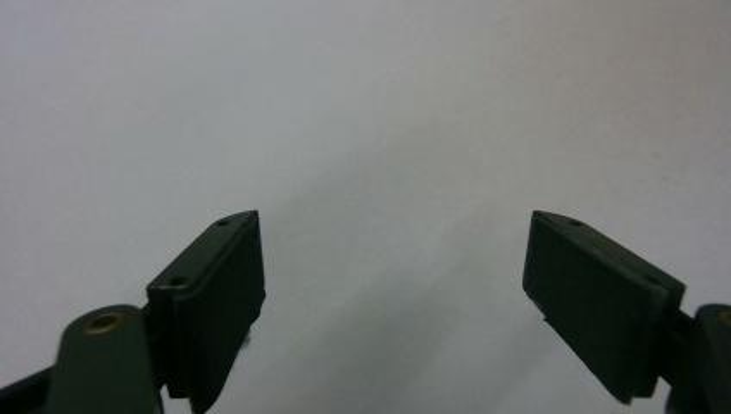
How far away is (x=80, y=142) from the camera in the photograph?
205 millimetres

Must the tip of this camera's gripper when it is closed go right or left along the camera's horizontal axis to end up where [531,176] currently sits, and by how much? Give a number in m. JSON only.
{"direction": "right", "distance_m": 0.060}

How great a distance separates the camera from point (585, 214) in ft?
0.48

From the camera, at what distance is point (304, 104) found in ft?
0.64

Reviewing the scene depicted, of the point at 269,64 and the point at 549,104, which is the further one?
the point at 269,64

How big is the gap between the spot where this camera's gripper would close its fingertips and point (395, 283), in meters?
0.04

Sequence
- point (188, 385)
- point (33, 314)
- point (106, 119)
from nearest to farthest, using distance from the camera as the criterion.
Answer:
point (188, 385) → point (33, 314) → point (106, 119)

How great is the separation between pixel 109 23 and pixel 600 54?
11.85 inches

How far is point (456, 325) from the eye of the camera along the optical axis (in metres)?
0.13

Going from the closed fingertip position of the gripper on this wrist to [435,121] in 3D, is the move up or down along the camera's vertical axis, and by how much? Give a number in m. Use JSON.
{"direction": "up", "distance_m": 0.048}

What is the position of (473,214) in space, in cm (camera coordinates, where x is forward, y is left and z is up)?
(15.2, -4.4, -0.3)

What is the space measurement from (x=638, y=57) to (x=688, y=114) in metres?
0.04

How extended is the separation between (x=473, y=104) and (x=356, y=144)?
0.06 meters

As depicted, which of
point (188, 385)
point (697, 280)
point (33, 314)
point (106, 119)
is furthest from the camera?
point (106, 119)

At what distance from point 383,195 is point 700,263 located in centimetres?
11.8

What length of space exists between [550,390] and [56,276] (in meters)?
0.21

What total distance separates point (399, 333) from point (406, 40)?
0.513 feet

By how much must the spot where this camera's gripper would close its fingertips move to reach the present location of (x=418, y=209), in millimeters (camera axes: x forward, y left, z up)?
(43, -12, 7)

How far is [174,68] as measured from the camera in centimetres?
22.2

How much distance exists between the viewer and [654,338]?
0.07 m

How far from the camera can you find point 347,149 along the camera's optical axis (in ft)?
0.58

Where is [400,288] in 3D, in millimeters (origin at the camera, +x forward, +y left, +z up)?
(141, -13, -31)

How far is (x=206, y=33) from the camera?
0.23 m

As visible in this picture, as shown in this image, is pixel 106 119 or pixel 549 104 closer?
pixel 549 104

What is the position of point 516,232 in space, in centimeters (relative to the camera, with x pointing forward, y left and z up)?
(14.6, -5.9, -1.0)

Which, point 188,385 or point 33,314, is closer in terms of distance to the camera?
point 188,385

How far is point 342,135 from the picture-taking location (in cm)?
18.1
